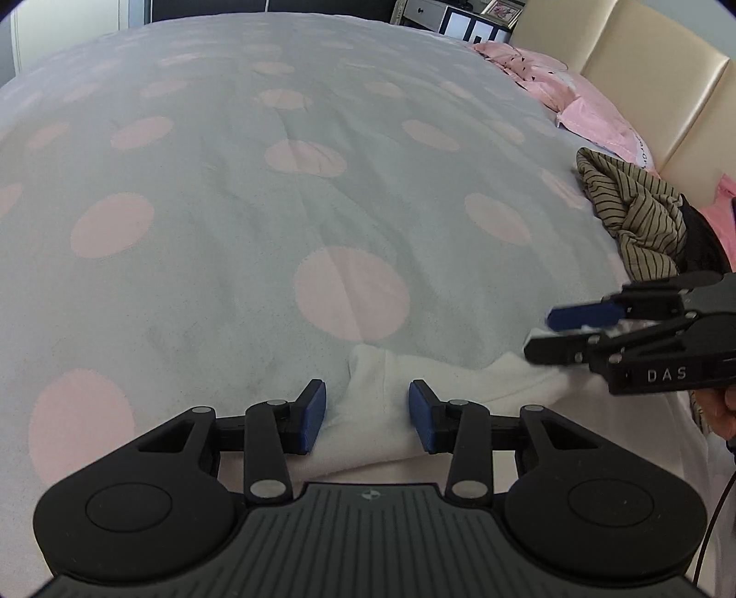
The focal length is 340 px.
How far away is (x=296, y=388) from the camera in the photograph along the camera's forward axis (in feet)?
0.535

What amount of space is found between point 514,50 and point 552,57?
11.43 inches

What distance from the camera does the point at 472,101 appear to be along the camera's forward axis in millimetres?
504

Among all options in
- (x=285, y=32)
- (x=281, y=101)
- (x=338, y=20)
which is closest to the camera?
(x=281, y=101)

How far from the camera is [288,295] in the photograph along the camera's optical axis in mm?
194

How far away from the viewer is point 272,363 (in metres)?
0.168

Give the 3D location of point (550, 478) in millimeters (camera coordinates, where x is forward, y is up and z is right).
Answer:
(58, -36, 37)

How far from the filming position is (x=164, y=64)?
387mm

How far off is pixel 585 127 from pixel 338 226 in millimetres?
762

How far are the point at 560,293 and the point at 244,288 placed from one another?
24.5cm

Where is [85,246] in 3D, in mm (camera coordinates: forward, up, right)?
(173, 42, -197)

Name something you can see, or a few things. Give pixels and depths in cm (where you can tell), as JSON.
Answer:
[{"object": "cream padded headboard", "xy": [644, 77]}, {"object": "crumpled striped garment", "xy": [644, 215], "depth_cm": 31.2}, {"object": "white garment", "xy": [381, 414], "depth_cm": 15.5}, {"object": "dark cabinet", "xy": [455, 20], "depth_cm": 105.8}, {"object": "wide bed", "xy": [229, 207], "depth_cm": 22.3}]

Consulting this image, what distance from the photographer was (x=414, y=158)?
323 mm

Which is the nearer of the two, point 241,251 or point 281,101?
point 241,251

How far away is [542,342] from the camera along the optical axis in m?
0.188

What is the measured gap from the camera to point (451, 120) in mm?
417

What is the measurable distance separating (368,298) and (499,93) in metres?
0.685

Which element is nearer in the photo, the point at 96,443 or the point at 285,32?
the point at 96,443
